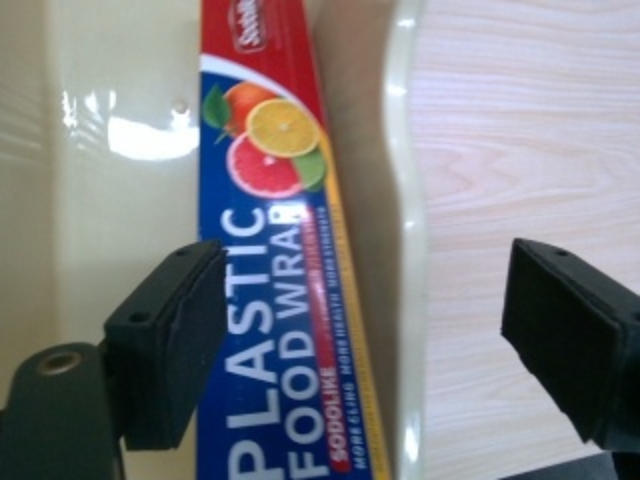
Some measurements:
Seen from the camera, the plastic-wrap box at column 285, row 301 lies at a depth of 13.8 centimeters.
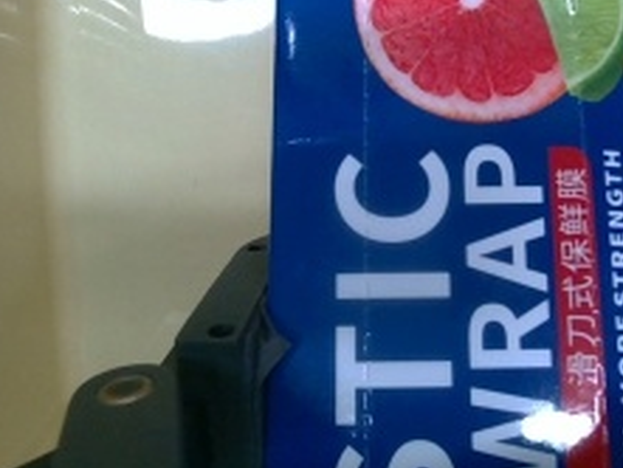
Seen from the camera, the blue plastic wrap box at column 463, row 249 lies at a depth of 7.7 centimeters.
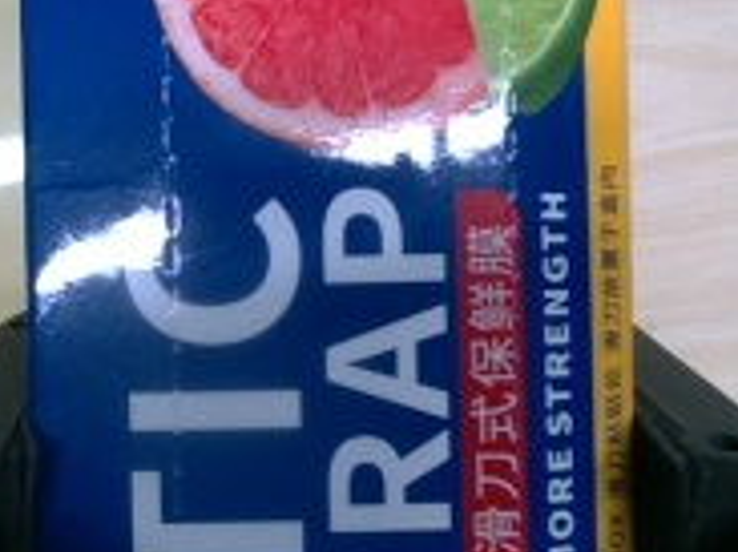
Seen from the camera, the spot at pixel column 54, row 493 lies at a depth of 7.4 centimeters.
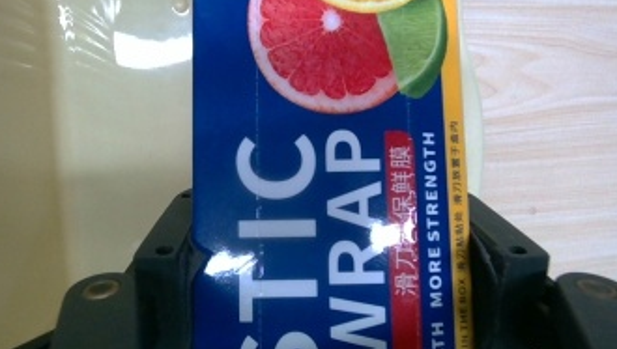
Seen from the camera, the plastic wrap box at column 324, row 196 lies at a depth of 7.8 centimeters.
